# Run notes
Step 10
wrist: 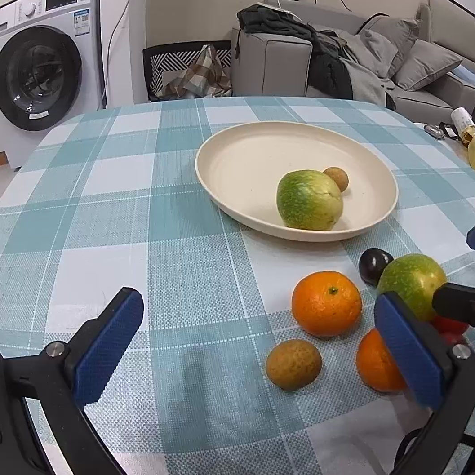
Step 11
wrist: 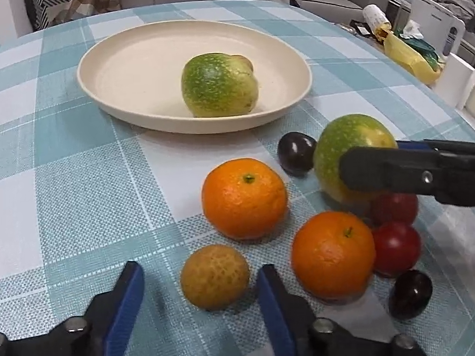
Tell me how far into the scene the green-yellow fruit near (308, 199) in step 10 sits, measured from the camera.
23.4 cm
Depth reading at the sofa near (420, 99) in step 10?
141.8 cm
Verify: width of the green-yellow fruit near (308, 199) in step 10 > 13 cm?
No
